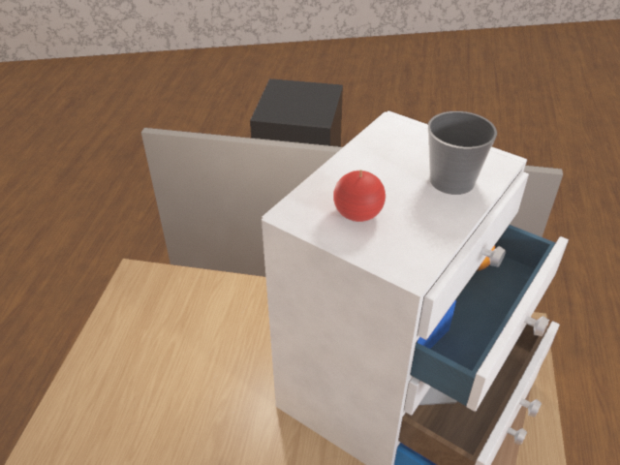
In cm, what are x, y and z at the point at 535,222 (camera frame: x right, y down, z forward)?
(50.6, -2.3, 138.8)

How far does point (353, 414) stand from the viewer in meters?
0.95

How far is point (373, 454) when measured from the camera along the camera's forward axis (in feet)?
3.22

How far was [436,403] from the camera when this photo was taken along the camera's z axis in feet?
3.23

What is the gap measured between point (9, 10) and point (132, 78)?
0.74 metres

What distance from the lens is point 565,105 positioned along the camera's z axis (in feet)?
10.14

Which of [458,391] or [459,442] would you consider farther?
[459,442]

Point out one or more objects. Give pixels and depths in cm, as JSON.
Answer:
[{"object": "cup", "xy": [453, 161], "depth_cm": 79.1}]

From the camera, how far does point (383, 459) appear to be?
0.97m

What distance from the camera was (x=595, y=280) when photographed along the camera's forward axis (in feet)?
7.23

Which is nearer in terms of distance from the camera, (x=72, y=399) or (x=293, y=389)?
(x=293, y=389)

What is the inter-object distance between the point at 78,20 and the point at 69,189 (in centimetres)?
126.5

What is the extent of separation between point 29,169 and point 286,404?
211.2 centimetres

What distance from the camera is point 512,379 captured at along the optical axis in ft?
3.35

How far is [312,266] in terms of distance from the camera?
79.3 cm

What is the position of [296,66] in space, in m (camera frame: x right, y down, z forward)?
(-0.072, -0.916, 3.406)

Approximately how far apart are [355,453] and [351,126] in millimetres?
2128

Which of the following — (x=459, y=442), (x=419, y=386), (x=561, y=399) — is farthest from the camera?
(x=561, y=399)
